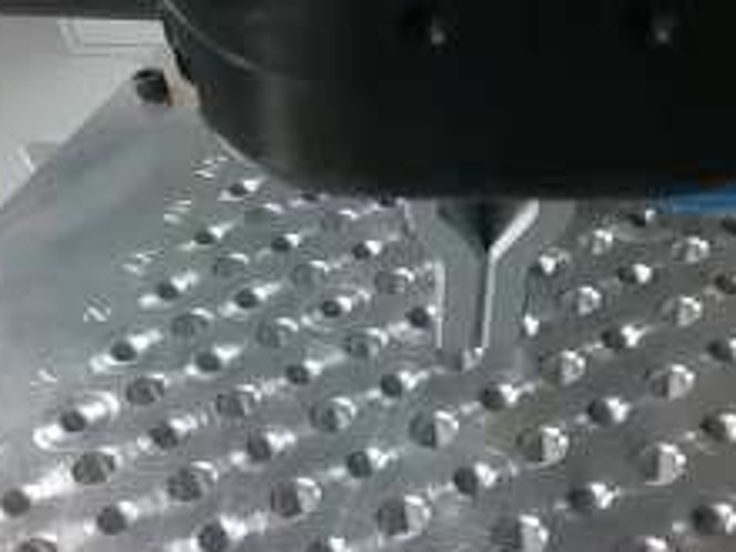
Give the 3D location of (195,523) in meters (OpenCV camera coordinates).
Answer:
(-0.030, 0.044, 0.181)

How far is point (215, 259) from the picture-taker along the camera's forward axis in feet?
0.788

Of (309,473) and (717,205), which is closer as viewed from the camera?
(309,473)

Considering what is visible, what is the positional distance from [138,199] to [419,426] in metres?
0.112

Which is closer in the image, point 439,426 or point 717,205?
point 439,426

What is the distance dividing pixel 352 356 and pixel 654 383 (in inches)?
2.37

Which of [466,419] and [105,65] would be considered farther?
[105,65]

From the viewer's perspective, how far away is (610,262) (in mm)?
219

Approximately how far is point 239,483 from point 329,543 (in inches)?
0.89

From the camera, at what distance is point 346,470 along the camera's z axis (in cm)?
18.5

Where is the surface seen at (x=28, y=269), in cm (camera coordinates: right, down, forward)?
(-8.1, -0.2, 24.7)

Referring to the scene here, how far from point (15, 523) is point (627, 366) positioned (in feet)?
0.384

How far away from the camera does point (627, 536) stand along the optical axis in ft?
0.544

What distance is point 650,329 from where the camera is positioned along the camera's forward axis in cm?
20.2

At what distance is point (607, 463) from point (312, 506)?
0.172 feet

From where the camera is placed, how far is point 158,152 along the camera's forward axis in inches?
11.10

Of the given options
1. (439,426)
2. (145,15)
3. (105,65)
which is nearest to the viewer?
(439,426)

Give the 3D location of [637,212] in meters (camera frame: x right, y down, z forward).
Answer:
(0.062, -0.015, 0.232)

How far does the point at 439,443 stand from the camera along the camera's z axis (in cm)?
18.7

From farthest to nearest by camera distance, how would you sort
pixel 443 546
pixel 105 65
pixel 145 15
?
1. pixel 105 65
2. pixel 145 15
3. pixel 443 546

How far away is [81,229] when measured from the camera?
25.8 cm

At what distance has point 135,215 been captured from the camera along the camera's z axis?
25.9cm

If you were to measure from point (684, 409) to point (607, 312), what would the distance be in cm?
3.0
